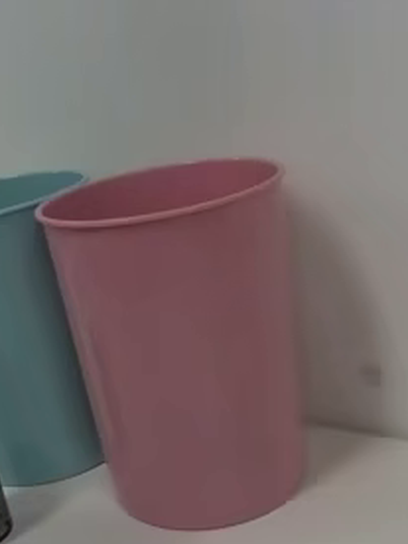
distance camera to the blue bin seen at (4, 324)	56.0 cm.
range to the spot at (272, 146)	57.7 cm.
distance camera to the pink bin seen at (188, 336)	46.9 cm.
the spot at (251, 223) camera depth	46.5 cm.
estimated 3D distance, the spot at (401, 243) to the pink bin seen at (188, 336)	17.3 cm.
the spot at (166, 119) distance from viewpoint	61.9 cm.
